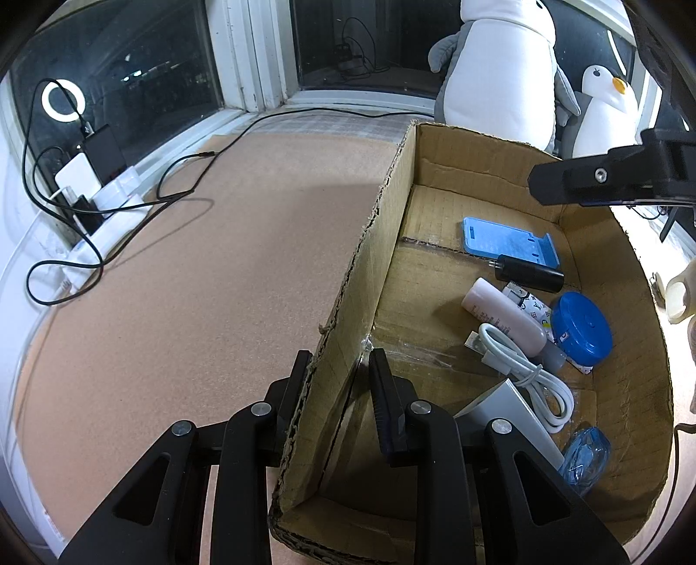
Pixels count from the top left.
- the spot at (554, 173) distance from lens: 7.8 centimeters
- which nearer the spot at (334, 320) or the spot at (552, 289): the spot at (334, 320)
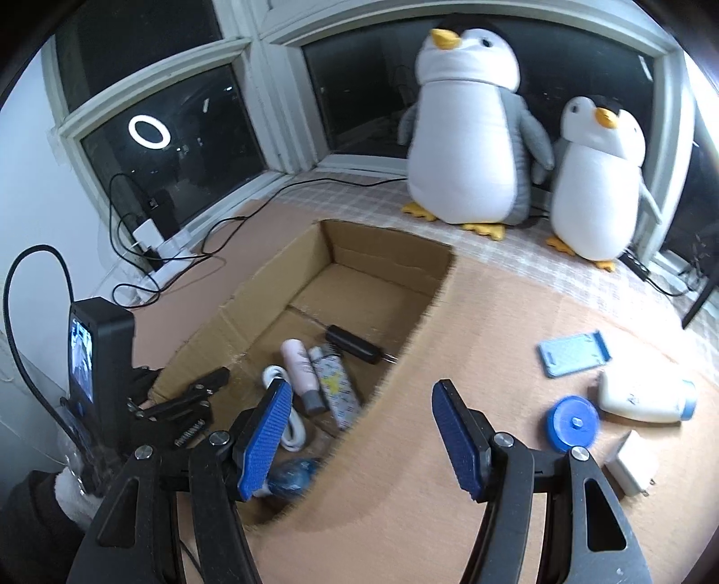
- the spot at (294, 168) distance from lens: 57.9 centimeters
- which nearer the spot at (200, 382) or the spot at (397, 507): the spot at (397, 507)
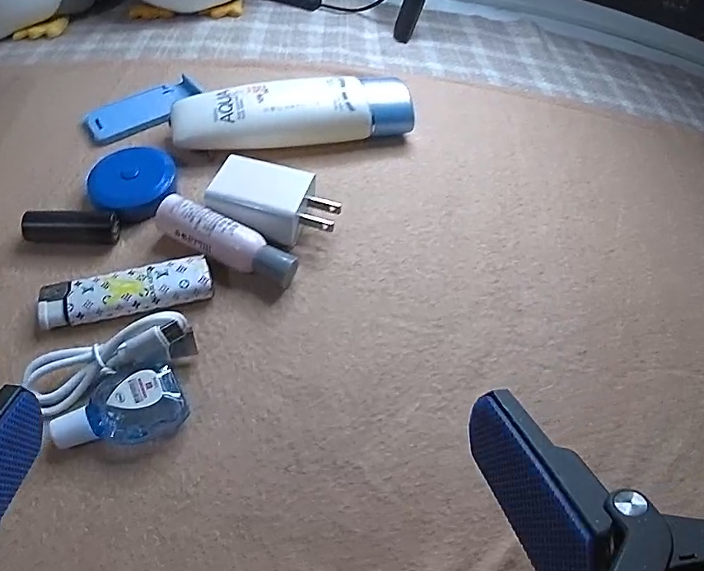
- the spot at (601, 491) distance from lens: 7.8 centimeters
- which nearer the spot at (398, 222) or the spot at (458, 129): the spot at (398, 222)
